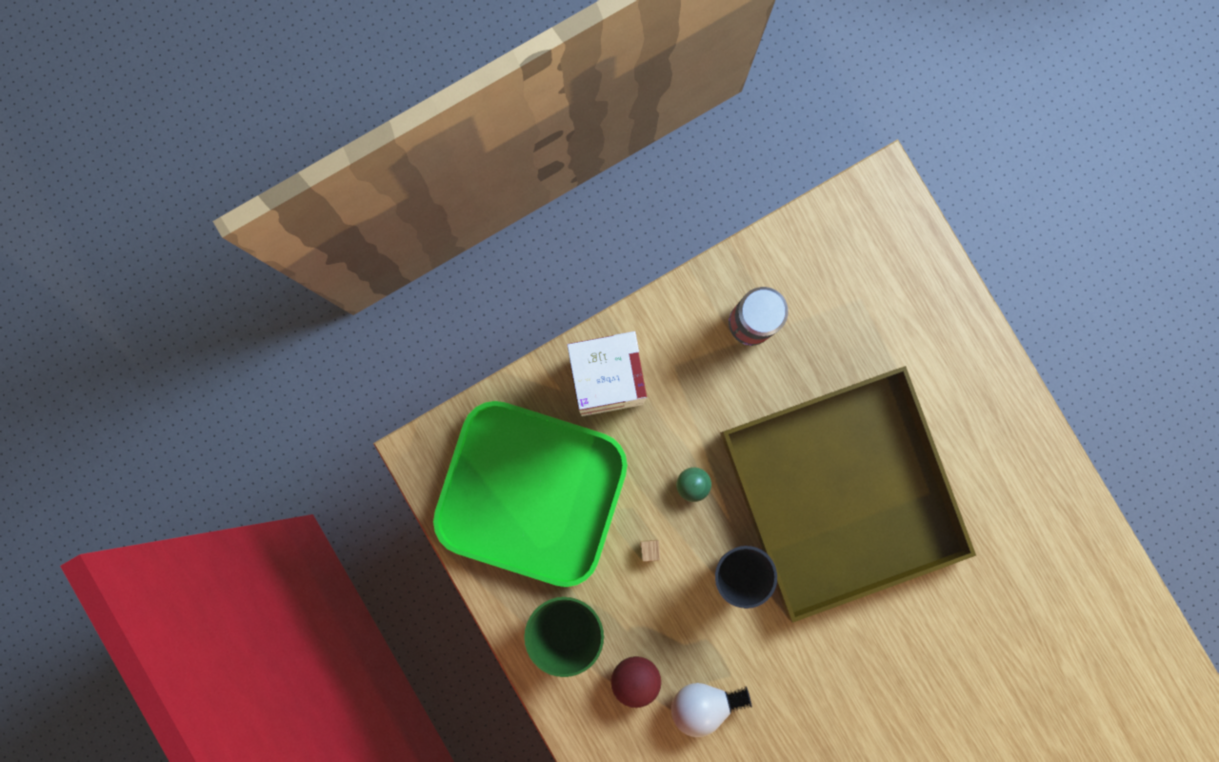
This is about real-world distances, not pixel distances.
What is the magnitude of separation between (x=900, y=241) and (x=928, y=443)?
0.238m

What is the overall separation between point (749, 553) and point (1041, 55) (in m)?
1.166

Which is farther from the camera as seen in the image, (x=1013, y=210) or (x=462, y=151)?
(x=1013, y=210)

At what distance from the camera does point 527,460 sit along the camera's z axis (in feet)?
5.511

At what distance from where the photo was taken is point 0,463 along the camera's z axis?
233.5 cm

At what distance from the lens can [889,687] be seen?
65.74 inches

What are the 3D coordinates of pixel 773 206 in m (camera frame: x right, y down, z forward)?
(0.265, -0.282, 2.363)

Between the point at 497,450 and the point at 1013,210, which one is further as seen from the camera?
the point at 1013,210

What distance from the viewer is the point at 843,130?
7.778ft

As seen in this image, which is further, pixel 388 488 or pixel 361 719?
pixel 388 488

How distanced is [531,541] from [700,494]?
0.201m

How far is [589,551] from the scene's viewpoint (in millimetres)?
1674

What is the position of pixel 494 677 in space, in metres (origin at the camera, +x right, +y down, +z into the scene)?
(-0.182, 0.470, 2.319)

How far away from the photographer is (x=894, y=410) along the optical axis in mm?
1685

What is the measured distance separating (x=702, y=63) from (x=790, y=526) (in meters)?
0.699

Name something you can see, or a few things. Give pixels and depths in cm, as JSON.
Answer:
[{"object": "box", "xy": [607, 373], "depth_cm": 149.7}, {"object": "cup", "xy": [564, 636], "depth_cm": 166.8}]

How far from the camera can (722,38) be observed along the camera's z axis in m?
1.944

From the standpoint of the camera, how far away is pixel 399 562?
2.328 meters
